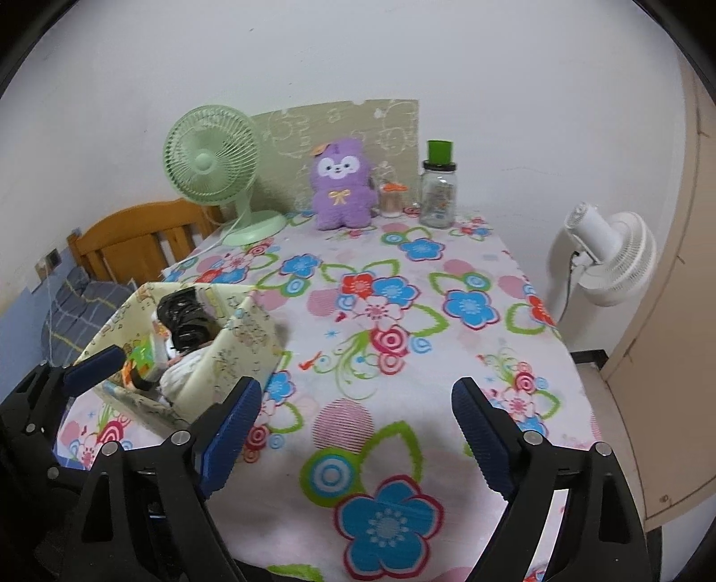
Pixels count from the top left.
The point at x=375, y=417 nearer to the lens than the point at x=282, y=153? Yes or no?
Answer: Yes
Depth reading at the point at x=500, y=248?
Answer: Approx. 0.479 m
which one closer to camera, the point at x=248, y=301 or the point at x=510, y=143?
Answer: The point at x=248, y=301
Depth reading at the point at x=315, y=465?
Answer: Approx. 0.210 m
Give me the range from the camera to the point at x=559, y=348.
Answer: Approx. 0.280 m
